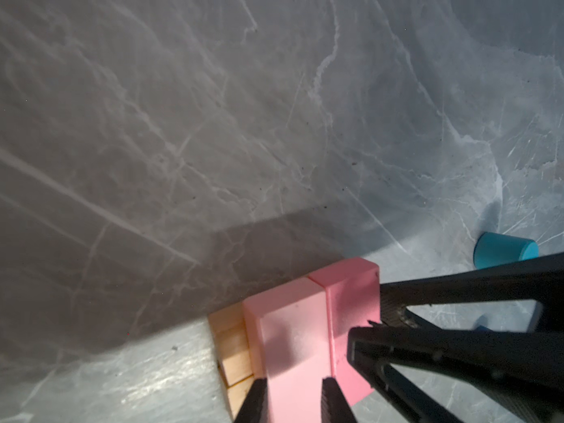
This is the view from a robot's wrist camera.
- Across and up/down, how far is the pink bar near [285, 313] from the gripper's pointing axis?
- Go 0.3 cm left and 2.1 cm up.
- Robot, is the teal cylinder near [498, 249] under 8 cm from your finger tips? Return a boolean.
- false
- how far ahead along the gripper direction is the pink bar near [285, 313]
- Looks like 1.5 cm.
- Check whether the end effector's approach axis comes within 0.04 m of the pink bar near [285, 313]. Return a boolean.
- true
